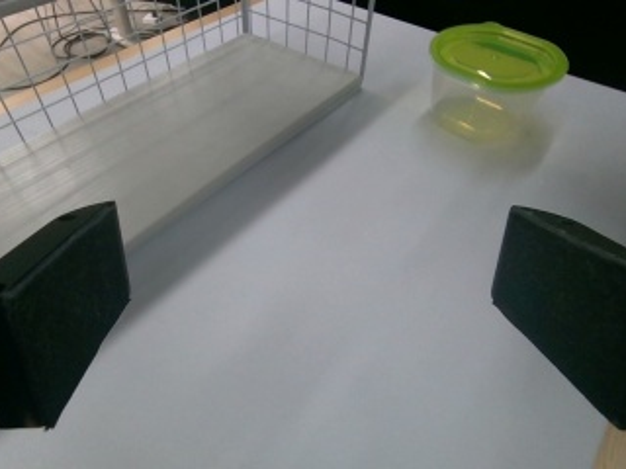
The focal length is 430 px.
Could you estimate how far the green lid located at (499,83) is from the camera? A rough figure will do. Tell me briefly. Approximately 323 millimetres.
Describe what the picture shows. Between two dark gripper fingers is a pale tabletop holding a clear plastic container with a green lid and a wire-sided rack with a flat base.
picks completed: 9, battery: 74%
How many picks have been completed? 9 picks have been completed.
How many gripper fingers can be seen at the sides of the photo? Two
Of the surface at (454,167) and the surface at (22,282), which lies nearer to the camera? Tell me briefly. The surface at (22,282) is nearer the lens.
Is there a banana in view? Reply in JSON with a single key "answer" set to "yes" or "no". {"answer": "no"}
